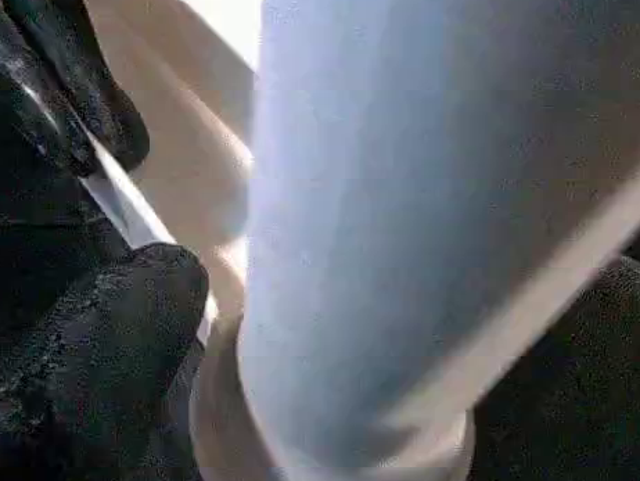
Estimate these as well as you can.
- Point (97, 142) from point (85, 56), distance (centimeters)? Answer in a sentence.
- It comes to 2.8 cm.
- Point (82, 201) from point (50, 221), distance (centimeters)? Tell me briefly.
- Roughly 1.3 cm.
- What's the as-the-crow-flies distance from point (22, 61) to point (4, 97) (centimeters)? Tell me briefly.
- Approximately 1.3 cm.
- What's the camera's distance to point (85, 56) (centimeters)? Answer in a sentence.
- That's 17.2 cm.
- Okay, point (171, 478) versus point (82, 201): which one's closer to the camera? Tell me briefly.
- Point (171, 478), I think.
